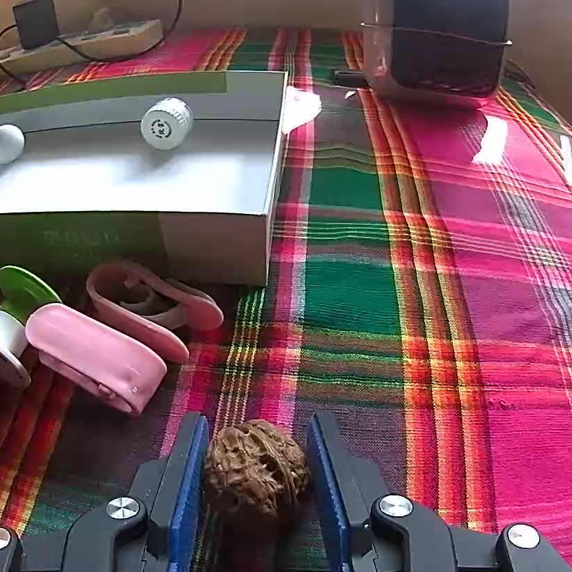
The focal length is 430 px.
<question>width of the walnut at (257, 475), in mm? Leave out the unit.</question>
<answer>27</answer>
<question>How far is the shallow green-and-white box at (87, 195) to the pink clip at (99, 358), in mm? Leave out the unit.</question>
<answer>125</answer>
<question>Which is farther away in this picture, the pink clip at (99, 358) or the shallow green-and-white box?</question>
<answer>shallow green-and-white box</answer>
